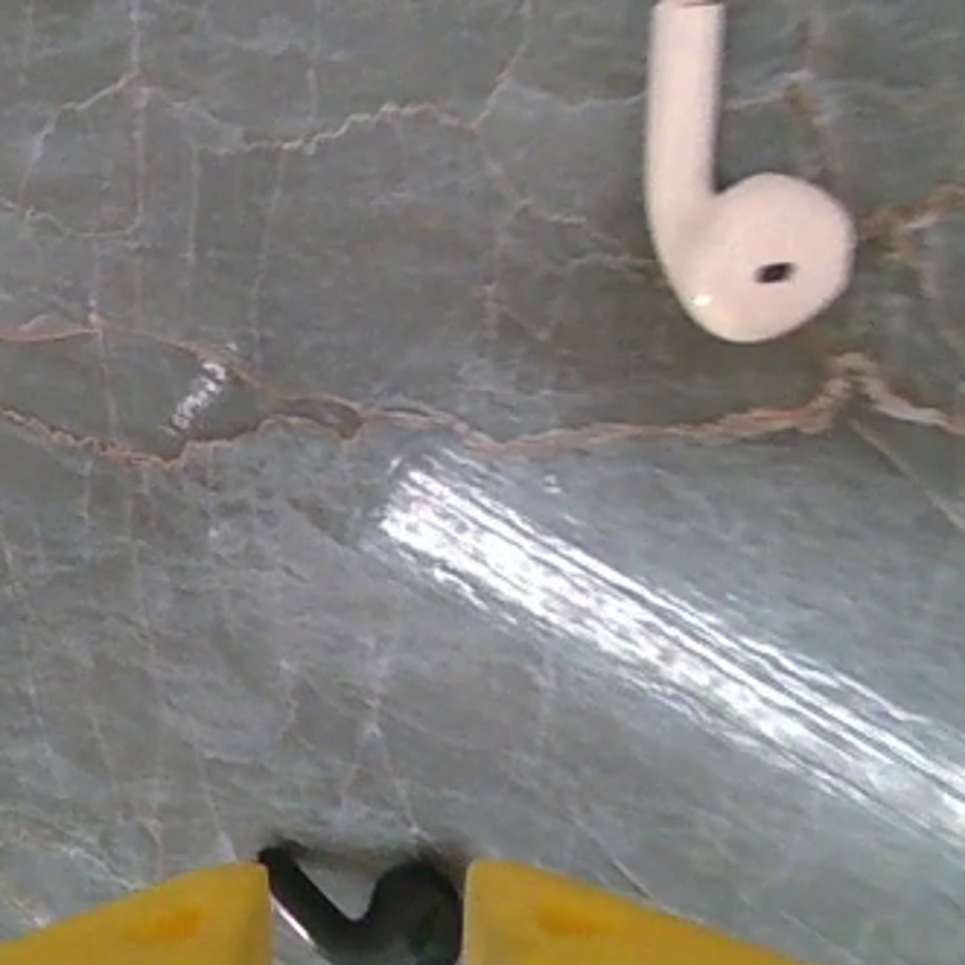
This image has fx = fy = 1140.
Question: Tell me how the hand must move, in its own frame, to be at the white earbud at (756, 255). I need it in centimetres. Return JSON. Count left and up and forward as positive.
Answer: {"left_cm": -3.6, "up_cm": 4.6, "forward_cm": 3.6}

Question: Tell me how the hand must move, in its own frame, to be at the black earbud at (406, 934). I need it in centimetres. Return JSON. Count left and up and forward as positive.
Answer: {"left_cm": -0.5, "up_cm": -5.0, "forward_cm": 4.4}

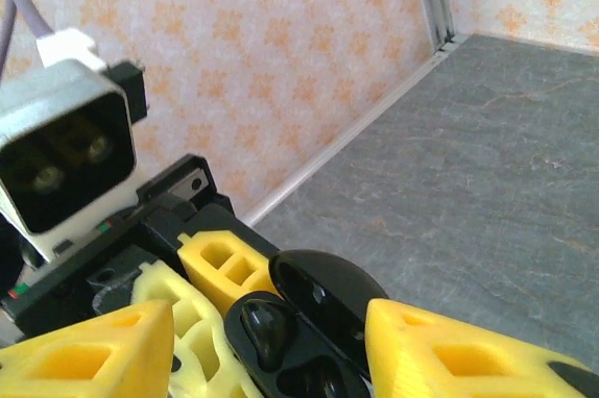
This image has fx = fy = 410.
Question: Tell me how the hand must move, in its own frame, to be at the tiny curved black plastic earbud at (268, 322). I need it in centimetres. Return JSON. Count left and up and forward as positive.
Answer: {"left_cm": 0.1, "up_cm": -1.6, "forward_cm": 1.4}

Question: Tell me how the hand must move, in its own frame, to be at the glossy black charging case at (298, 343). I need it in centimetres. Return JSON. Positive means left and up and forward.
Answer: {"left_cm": -0.8, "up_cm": -2.3, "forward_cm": 1.3}

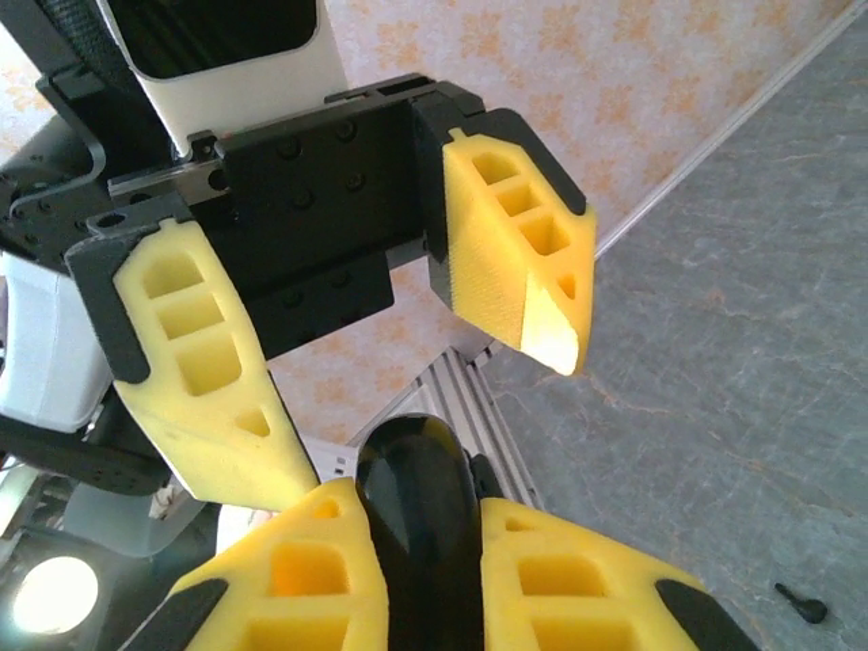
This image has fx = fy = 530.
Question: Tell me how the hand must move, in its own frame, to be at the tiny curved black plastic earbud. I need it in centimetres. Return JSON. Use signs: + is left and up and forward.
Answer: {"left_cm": -24.7, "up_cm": -25.4, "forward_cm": 16.1}

